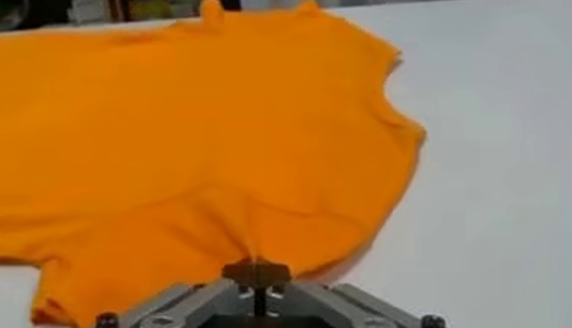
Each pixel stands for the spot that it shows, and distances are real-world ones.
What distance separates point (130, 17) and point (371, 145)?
167.7 centimetres

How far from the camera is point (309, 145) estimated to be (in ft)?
1.17

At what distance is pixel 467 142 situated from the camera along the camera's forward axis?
13.89 inches

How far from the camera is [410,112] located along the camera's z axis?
15.53 inches

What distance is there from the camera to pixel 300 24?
0.56m

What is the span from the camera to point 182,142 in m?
0.37

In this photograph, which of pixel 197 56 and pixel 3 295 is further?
pixel 197 56

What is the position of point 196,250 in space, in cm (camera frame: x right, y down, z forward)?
(-4.9, 4.7, 26.5)

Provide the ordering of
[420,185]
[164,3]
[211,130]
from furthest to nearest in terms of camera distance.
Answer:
[164,3]
[211,130]
[420,185]

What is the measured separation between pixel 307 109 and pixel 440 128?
100 millimetres

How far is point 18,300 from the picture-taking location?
0.24 m

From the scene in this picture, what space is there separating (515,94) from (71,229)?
345 millimetres

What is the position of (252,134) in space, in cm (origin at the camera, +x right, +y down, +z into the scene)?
(-2.7, -2.2, 37.4)

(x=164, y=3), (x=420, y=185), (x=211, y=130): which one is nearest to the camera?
(x=420, y=185)

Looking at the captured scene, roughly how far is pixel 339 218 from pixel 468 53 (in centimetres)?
27.6

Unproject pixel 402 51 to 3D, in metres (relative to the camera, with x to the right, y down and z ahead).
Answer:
(0.112, -0.110, 0.494)

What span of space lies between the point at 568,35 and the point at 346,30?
0.679 feet

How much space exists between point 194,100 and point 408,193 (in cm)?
20.8

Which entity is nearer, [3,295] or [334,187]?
[3,295]

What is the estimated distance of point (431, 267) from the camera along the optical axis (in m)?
0.26

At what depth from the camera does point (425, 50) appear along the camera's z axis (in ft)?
1.62

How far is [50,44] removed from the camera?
57.5 centimetres
